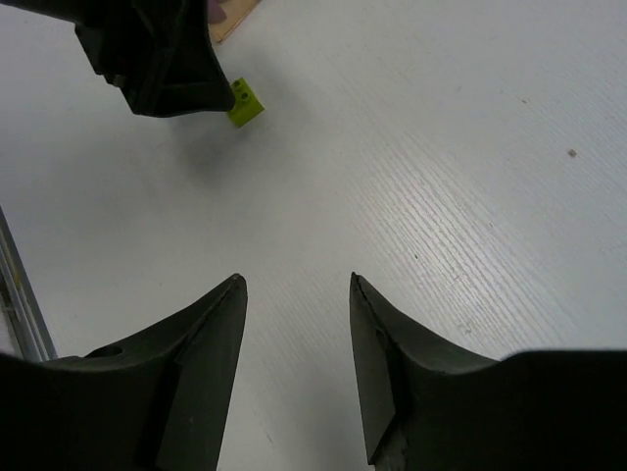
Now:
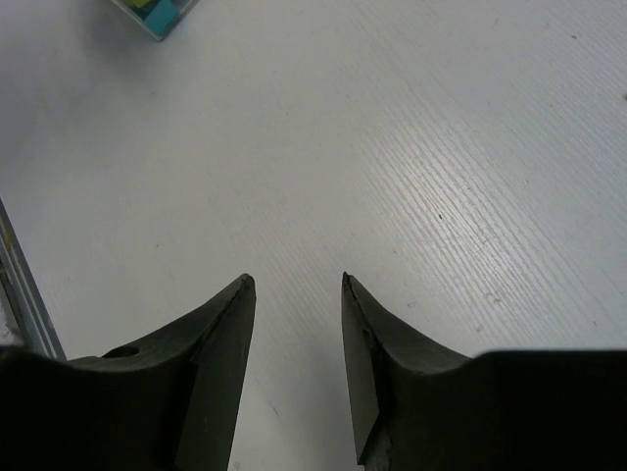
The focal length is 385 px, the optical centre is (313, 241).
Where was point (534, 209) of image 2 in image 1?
[497, 249]
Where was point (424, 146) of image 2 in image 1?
[401, 194]
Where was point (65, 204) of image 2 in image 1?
[74, 245]
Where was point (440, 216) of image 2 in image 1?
[416, 256]
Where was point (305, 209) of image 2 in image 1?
[295, 250]
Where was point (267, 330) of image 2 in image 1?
[262, 361]
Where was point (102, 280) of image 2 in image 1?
[107, 316]
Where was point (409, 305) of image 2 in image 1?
hidden
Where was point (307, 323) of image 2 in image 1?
[298, 354]
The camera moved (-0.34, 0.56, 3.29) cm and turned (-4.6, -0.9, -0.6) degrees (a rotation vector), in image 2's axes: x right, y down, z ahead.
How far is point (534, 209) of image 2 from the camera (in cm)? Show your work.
In image 1: (497, 249)
Lens distortion: small
Without the rotation = (497, 249) rotated by (4.6, 0.9, 0.6) degrees = (505, 220)
Parallax in x = 505 - 534 = -29 px
Pixels from centre = 505 - 313 = 192 px
Depth = (focal length * move right - pixels from centre * move ahead) / parallax = (385 * (-0.34) - 192 * 3.29) / (-29) = (-130.9 - 631.68) / (-29) = -762.58 / (-29) = 26.3 cm
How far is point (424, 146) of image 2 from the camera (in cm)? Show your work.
In image 1: (401, 194)
Lens distortion: small
Without the rotation = (401, 194) rotated by (4.6, 0.9, 0.6) degrees = (409, 163)
Parallax in y = 163 - 146 = 17 px
Pixels from centre = 163 - 241 = -78 px
Depth = (focal length * move down - pixels from centre * move ahead) / parallax = (385 * 0.56 - (-78) * 3.29) / 17 = (215.6 - (-256.62)) / 17 = 472.22 / 17 = 27.8 cm
